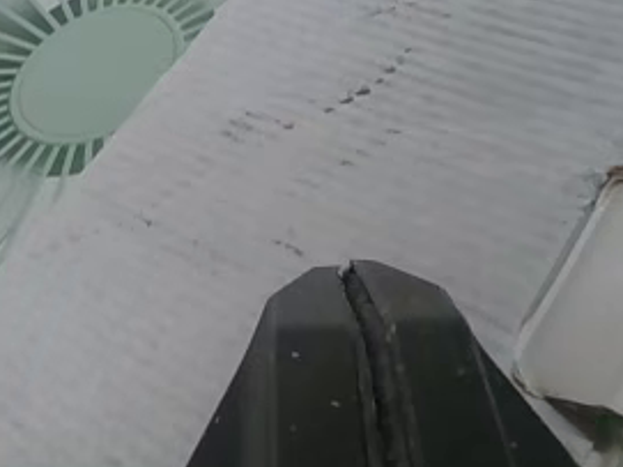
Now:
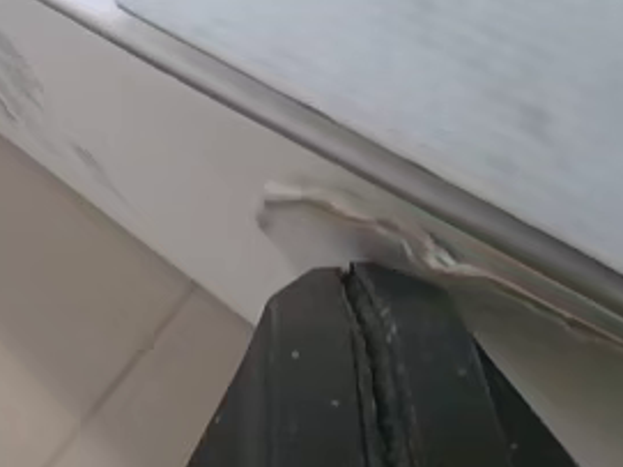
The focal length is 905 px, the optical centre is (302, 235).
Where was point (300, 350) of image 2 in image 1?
on the gripper
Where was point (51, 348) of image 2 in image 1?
out of view
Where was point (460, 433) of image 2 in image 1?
on the gripper
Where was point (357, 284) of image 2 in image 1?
on the gripper
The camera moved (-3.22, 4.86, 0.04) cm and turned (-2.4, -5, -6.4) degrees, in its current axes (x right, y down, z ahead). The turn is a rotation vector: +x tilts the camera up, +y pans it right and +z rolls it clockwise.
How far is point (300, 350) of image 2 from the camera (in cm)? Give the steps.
In image 1: it moves with the camera, so can't triangulate
Depth by eye ≈ 7.9 cm
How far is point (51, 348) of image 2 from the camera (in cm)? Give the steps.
In image 1: out of view, so can't triangulate
Depth by eye ≈ 19.1 cm
